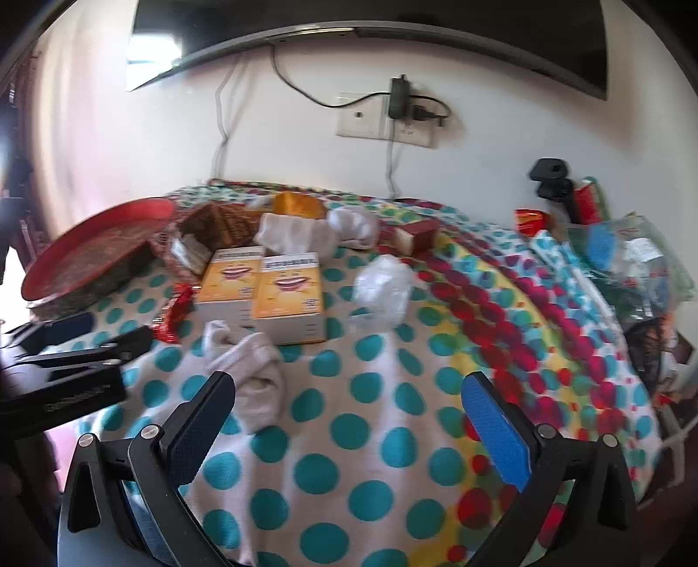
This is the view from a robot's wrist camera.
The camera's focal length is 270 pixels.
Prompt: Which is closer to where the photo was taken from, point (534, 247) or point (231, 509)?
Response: Point (231, 509)

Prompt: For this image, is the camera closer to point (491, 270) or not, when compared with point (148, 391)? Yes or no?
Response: No

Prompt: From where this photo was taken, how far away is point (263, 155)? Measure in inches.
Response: Approx. 18.9 inches

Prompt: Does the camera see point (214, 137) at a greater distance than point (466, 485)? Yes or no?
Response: Yes

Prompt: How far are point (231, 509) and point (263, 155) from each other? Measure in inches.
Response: Approx. 22.3 inches

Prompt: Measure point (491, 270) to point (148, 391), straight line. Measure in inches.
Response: Approx. 13.9 inches

